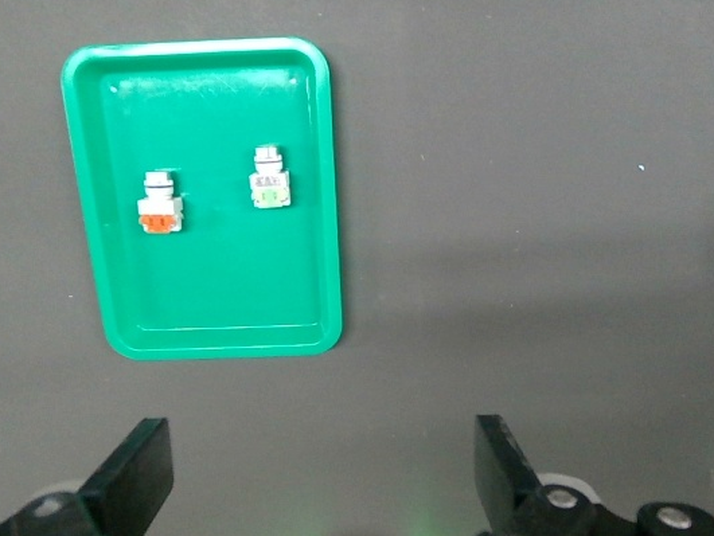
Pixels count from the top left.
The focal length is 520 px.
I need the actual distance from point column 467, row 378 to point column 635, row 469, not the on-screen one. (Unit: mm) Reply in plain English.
Roughly 252 mm.
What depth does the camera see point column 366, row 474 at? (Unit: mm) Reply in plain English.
Roughly 658 mm.
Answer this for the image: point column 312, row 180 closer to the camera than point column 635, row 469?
Yes.
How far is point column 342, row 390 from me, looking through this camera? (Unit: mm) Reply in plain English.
It's 625 mm away.
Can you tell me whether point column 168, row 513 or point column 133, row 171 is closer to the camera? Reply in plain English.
Point column 133, row 171 is closest.
